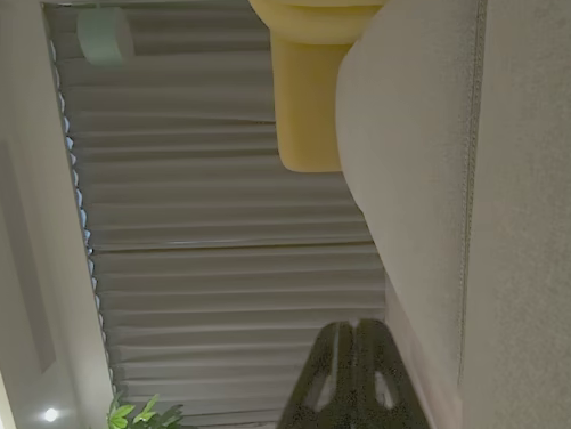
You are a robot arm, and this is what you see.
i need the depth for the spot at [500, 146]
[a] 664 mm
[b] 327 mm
[b] 327 mm
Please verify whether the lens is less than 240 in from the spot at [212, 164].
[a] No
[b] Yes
[b] Yes
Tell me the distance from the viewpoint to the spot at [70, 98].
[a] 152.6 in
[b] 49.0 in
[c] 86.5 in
[a] 152.6 in
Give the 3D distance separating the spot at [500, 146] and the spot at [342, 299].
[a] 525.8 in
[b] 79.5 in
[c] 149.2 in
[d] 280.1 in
[c] 149.2 in
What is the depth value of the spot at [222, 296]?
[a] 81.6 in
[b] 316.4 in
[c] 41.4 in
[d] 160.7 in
[d] 160.7 in
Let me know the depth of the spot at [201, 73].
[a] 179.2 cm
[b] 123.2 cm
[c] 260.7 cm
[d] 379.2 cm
[d] 379.2 cm
